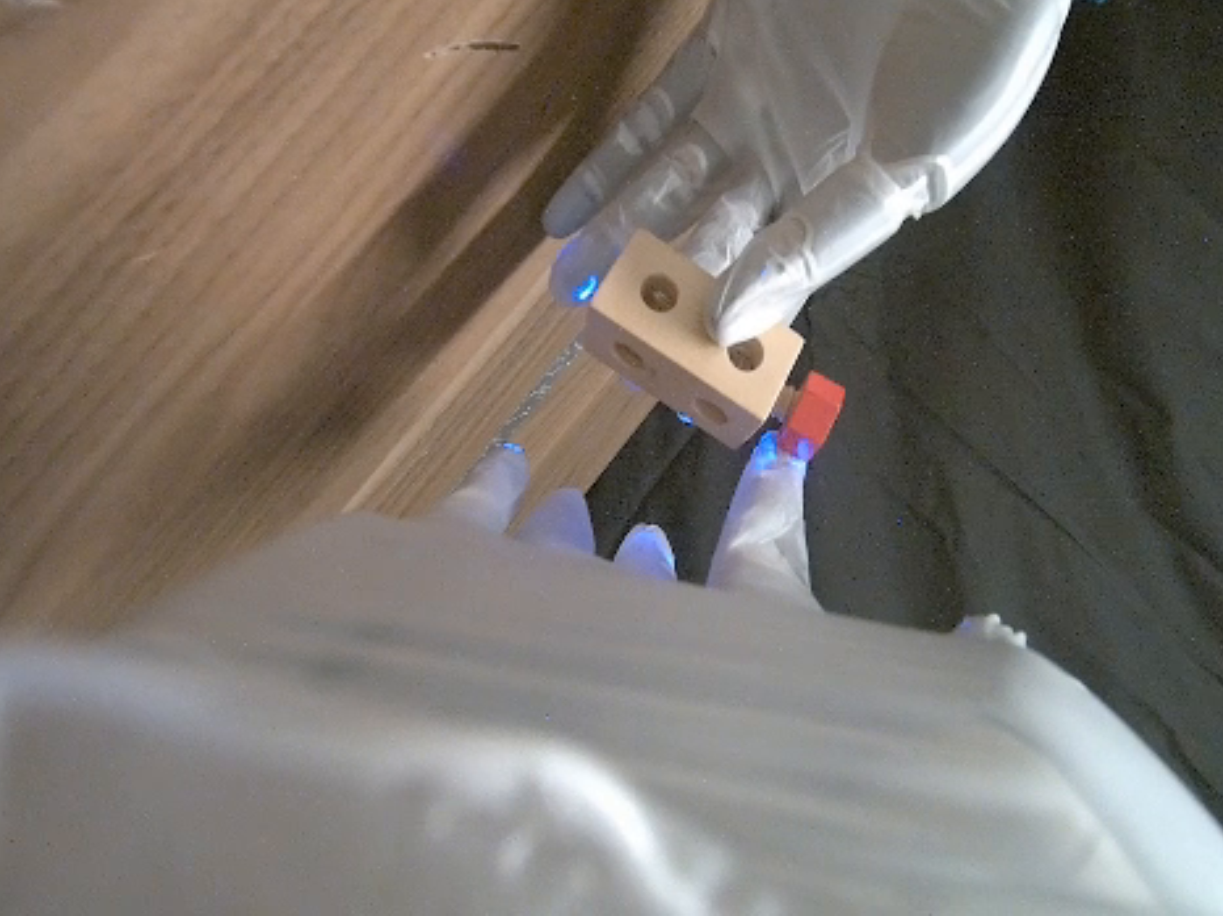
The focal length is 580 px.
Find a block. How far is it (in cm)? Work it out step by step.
Location: (715, 381)
Opposite edges: (602, 281), (776, 399)
Size in the image = sqrt((776 - 602)**2 + (399 - 281)**2) = 210 px
True size ~ 6.5 cm
Depth = focal length * true size / size in the image = 580 * 6.5 / 210 = 18.0 cm
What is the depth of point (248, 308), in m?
0.17
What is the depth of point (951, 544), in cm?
61.9
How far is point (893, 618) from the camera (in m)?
0.61
